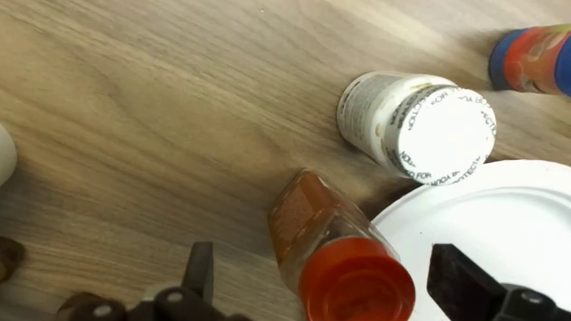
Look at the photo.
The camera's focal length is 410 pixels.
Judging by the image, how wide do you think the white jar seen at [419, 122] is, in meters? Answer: Approximately 0.044 m.
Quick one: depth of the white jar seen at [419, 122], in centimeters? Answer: 15.7 cm.
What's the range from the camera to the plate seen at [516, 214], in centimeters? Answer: 26.2 cm from the camera.
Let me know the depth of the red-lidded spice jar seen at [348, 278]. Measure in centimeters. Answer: 14.8 cm or so.
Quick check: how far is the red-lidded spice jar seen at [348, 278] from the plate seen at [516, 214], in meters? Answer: Around 0.179 m.
